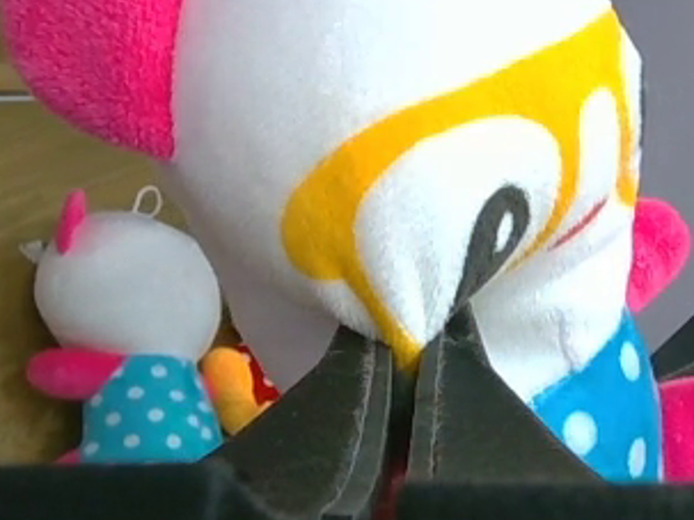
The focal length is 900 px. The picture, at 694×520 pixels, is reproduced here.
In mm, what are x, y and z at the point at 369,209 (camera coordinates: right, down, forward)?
(3, -6, 114)

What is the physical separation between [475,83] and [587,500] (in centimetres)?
8.9

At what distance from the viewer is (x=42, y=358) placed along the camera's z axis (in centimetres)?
53.8

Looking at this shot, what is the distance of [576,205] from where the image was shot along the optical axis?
132 mm

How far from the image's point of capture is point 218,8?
12.2cm

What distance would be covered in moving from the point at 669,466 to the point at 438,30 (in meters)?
0.134

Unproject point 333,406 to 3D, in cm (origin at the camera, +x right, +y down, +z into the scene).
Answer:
(-0.1, 1.5, 9.7)

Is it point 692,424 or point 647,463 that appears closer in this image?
point 647,463

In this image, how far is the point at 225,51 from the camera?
4.73 inches

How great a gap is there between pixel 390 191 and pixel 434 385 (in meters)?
0.026

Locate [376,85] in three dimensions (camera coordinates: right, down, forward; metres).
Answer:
(0.004, -0.022, 0.113)

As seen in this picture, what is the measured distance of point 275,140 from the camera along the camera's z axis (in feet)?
0.383

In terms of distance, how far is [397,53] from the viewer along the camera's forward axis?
113mm

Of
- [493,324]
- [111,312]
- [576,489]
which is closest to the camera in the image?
[576,489]

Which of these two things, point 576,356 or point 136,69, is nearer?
point 136,69

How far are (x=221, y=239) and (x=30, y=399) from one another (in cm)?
46.6

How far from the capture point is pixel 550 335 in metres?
0.147

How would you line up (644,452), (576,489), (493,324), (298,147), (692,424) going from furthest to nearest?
(692,424)
(644,452)
(493,324)
(298,147)
(576,489)

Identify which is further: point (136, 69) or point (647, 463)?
point (647, 463)

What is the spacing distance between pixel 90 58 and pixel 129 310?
1.408ft

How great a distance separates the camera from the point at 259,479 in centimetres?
7.8

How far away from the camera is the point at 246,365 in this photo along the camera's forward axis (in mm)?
640

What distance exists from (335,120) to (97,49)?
37 millimetres
